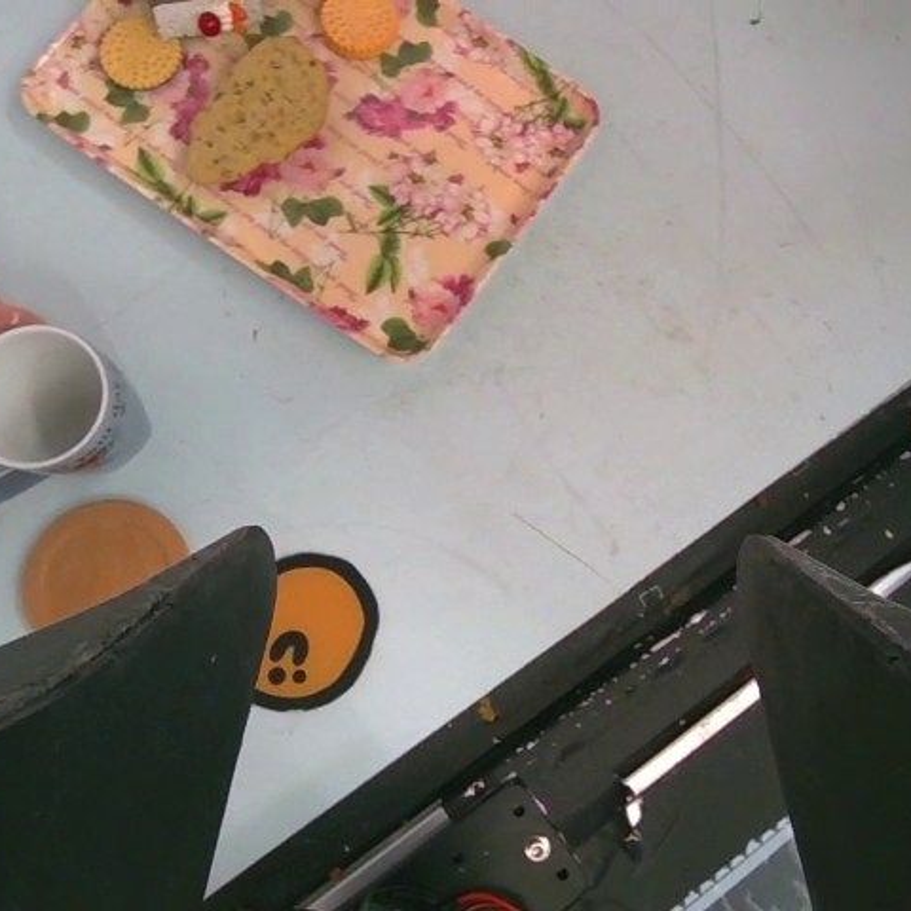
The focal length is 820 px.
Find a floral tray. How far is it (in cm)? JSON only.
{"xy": [374, 223], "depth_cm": 49.3}
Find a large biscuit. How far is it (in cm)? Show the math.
Location: (262, 114)
Edge pixels: (186, 168), (320, 64)
Size in pixels = sqrt((320 - 186)**2 + (168 - 64)**2) = 170 px
Physical size ~ 9.9 cm
Distance from the camera = focal length * physical size / size in pixels = 820 * 9.9 / 170 = 47.8 cm
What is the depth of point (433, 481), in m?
0.474
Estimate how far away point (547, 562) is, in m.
0.471
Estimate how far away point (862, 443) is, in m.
0.502
